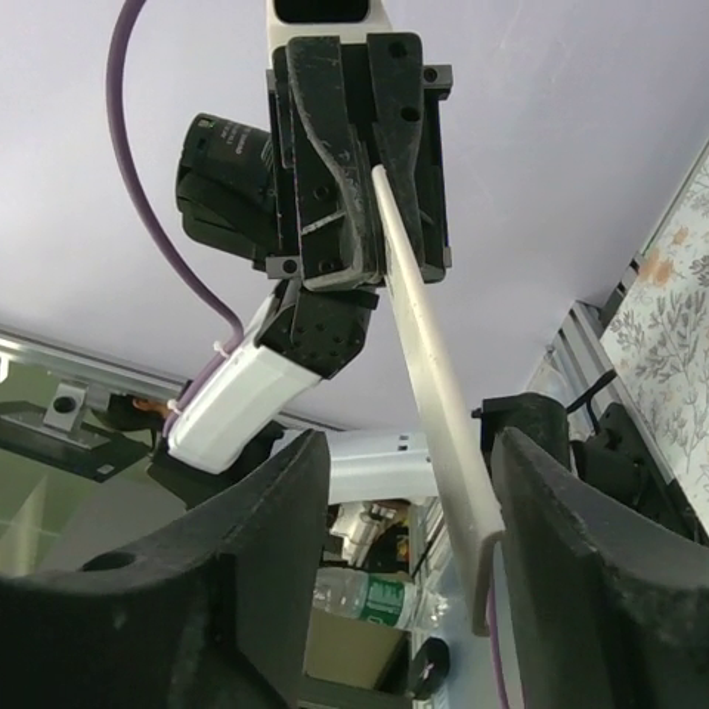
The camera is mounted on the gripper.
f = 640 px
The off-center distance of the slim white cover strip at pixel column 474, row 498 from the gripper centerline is 1.2 centimeters to the right.
